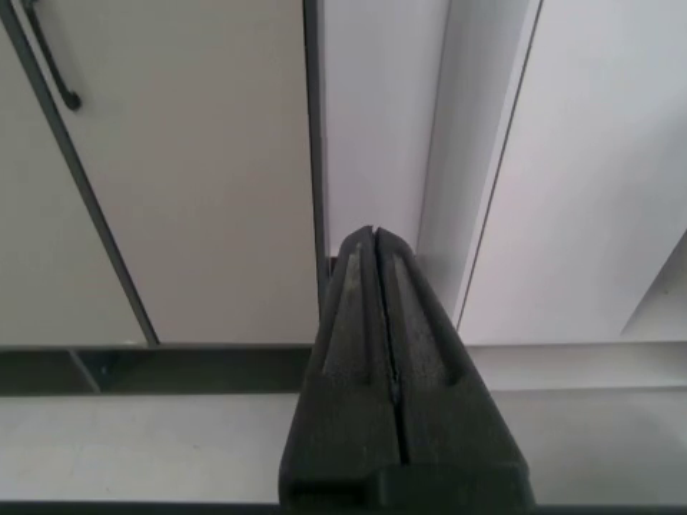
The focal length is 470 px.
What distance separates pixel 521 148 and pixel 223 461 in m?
0.556

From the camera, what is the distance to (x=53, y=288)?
550mm

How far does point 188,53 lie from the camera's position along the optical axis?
1.253 ft

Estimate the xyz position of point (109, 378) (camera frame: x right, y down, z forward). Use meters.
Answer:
(-0.359, 0.186, 0.704)

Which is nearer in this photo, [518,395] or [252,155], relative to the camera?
[252,155]

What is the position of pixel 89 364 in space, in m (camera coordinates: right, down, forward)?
(-0.367, 0.154, 0.662)

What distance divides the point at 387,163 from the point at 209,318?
35.8 centimetres

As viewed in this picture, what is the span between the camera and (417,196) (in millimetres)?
777

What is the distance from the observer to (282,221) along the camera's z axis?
49.7 cm

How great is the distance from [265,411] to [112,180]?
1.346 feet

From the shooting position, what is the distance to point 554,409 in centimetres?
71.2

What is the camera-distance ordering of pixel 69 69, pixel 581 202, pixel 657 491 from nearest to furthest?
pixel 69 69 < pixel 581 202 < pixel 657 491

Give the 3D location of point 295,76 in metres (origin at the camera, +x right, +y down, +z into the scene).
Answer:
(-0.041, -0.155, 0.400)

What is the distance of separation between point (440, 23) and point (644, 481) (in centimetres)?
67.7

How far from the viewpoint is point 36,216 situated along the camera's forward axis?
482 mm

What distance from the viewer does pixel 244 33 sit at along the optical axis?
14.72 inches

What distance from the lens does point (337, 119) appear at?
692 mm

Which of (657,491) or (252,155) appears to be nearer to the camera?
(252,155)

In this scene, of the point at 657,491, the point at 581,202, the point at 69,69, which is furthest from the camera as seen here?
the point at 657,491

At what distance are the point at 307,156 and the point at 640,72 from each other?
300 millimetres

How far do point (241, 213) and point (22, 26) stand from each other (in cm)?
23.7

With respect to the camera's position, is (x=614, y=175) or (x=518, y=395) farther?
(x=518, y=395)

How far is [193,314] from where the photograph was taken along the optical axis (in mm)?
587
